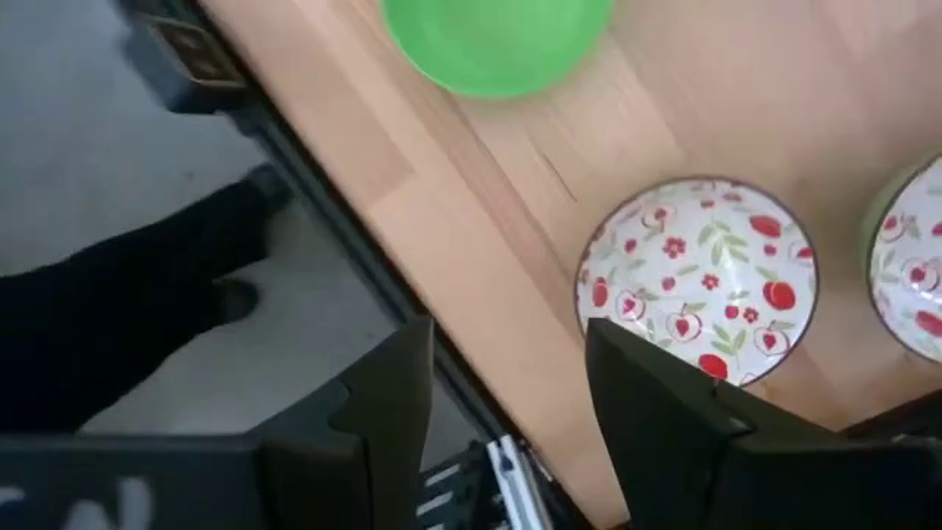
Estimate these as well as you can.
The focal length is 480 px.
how far left or right do the fingers have to go to be in line with the speckled bowl at (x=698, y=271)
[1] 11.6 cm to the left [2] 11.6 cm to the right
[2] 11.6 cm to the right
State the distance between the gripper fingertips and the plain green bowl at (x=492, y=46).
[1] 32.9 cm [2] 21.9 cm [3] 74.6 cm [4] 49.6 cm
[2] 21.9 cm
Along the tool's pointing axis, how far past the tip is the speckled bowl at (x=698, y=271)?
[1] 15.1 cm [2] 10.5 cm
[1] 15.1 cm
